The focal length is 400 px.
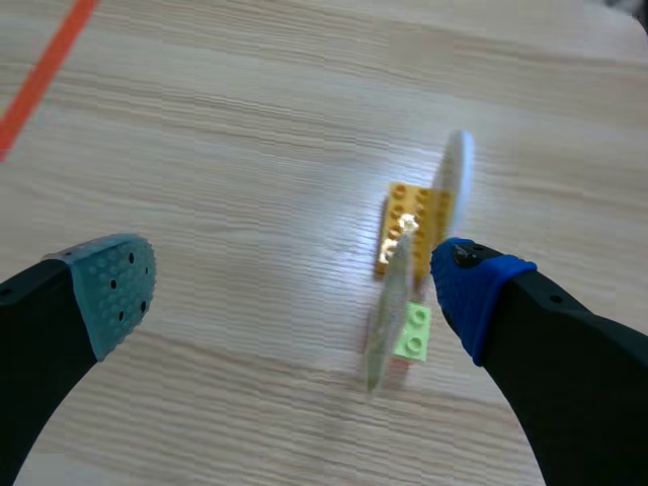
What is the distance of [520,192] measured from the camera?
0.333m

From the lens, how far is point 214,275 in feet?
0.940

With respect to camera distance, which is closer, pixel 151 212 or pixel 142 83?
pixel 151 212

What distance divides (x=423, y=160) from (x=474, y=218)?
0.211 feet

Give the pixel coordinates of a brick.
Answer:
(405, 228)

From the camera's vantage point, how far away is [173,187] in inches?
12.15

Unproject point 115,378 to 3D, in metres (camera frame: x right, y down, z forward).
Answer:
(-0.140, 0.090, 0.257)

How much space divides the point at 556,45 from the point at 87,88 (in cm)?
45.1

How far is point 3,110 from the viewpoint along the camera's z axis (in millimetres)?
320

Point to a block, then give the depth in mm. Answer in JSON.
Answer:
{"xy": [412, 332], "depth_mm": 254}

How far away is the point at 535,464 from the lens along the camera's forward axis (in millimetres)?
258

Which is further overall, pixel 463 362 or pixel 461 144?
pixel 461 144

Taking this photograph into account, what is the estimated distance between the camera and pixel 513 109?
0.365m

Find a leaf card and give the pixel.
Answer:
(390, 305)

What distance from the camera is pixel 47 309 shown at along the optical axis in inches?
3.32

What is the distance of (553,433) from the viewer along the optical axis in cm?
7.8

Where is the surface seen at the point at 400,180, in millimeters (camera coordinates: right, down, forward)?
(58, -50, 328)

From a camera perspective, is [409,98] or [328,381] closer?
[328,381]

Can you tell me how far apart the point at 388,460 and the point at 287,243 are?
0.163m

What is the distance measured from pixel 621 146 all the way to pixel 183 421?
0.429m
